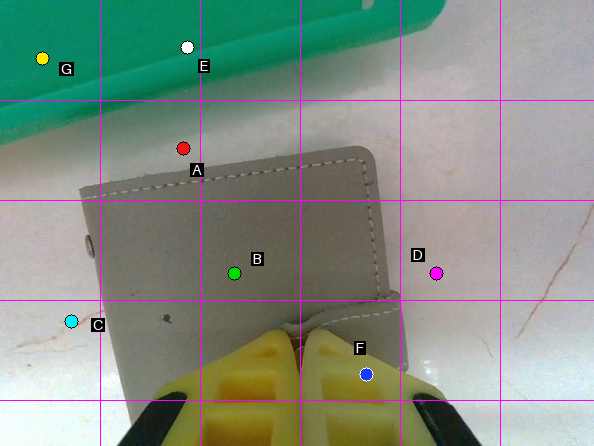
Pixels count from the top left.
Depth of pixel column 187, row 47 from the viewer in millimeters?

71

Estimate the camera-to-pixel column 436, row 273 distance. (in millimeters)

110

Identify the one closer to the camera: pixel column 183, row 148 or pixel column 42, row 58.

pixel column 42, row 58

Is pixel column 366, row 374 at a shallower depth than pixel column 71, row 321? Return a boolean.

True

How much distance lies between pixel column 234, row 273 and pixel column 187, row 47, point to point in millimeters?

53

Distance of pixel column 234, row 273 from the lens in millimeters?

95

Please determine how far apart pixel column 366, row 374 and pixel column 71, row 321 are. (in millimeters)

95

